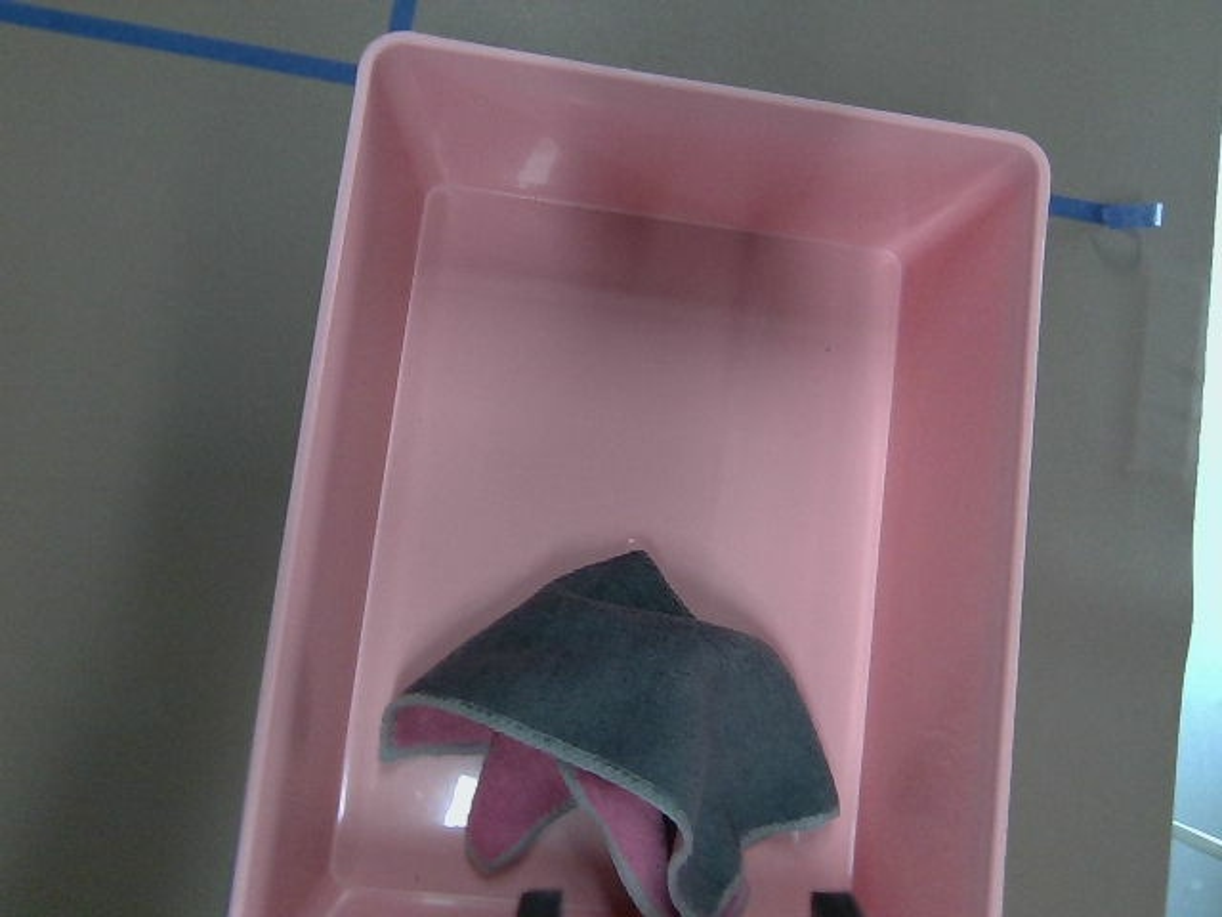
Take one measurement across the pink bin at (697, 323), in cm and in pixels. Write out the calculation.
Real size ≈ 24.6 cm
Opposite edges: (297, 471), (1021, 574)
Size in the image = √((1021 - 297)² + (574 - 471)²) = 731 px
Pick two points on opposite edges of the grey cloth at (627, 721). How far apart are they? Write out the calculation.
Real size ≈ 13.1 cm
Opposite edges: (496, 622), (773, 832)
Size in the image = √((773 - 496)² + (832 - 622)²) = 348 px
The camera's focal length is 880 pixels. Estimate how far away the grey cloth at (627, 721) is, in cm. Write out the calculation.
Distance from the camera = focal length · real size / size in the image = 880 · 13.1 / 348 = 33.1 cm
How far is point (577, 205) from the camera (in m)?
0.402
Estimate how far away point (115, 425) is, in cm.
37.8
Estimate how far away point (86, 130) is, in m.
0.387
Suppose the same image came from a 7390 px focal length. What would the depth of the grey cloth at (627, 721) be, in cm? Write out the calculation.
Distance from the camera = focal length · real size / size in the image = 7390 · 13.1 / 348 = 278.2 cm
